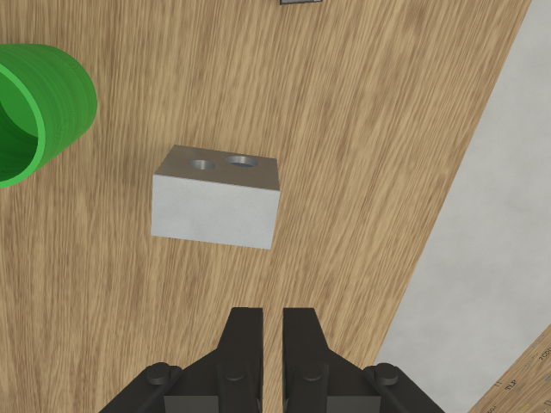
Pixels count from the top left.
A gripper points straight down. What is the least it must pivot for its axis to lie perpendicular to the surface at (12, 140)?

about 87 deg

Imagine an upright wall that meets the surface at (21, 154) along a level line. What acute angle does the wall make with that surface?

about 2 deg

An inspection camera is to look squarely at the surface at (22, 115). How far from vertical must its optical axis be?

about 0 deg

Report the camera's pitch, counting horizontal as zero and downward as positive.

about 65 deg

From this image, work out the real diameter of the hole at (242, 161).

about 1 in

